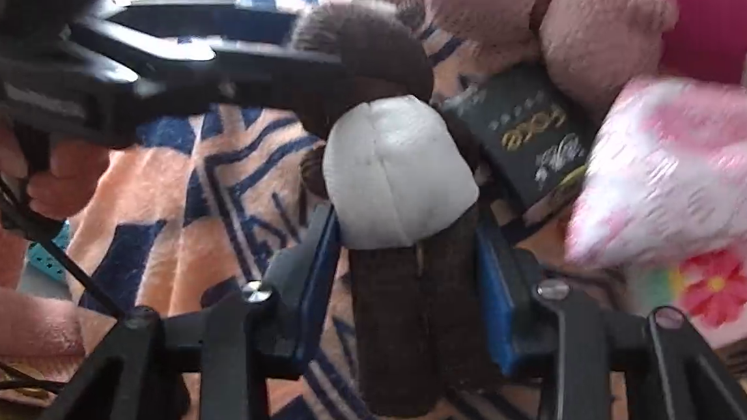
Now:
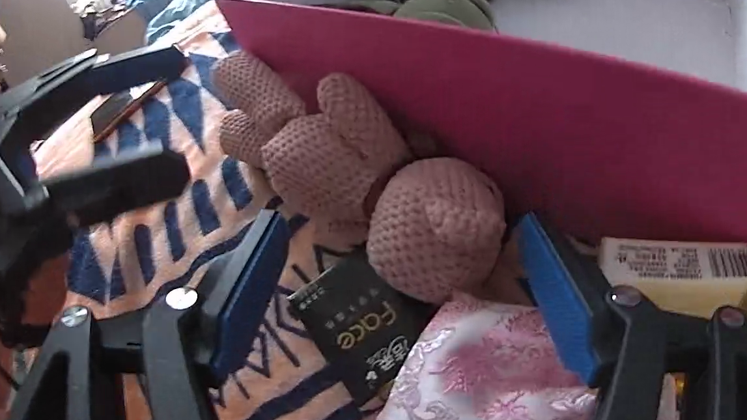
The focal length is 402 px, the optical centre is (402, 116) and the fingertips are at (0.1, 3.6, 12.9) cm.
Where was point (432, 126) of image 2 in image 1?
out of view
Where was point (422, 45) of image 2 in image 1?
out of view
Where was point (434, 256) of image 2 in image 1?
[620, 35]
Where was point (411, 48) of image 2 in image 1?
out of view
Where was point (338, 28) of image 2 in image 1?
out of view
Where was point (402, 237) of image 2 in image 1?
[591, 14]
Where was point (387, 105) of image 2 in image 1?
out of view
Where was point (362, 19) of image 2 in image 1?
out of view
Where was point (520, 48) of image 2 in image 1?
out of view
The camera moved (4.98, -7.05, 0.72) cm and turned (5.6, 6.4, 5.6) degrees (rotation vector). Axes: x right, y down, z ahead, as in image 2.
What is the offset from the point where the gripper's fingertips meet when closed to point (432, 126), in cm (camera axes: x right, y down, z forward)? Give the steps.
Same point in image 1: out of view, so can't triangulate
Depth by eye ≈ 16.6 cm
Right of the camera = (x - centre x) · depth / focal length = (432 - 402) · 16.6 / 402 = 1.2 cm
Down from the camera = (y - centre y) · depth / focal length = (126 - 116) · 16.6 / 402 = 0.4 cm
From the fingertips = (right, down, depth) - fingertips = (1.2, 0.4, 16.6) - (0.1, 3.6, 12.9) = (1.1, -3.2, 3.7) cm
Between the fingers? no
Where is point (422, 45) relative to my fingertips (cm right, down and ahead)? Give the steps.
Same point in image 1: out of view, so can't triangulate
Depth by eye ≈ 13.4 cm
Right of the camera = (x - centre x) · depth / focal length = (422 - 402) · 13.4 / 402 = 0.7 cm
Down from the camera = (y - centre y) · depth / focal length = (45 - 116) · 13.4 / 402 = -2.4 cm
From the fingertips = (right, down, depth) - fingertips = (0.7, -2.4, 13.4) - (0.1, 3.6, 12.9) = (0.6, -6.0, 0.5) cm
Between the fingers? no
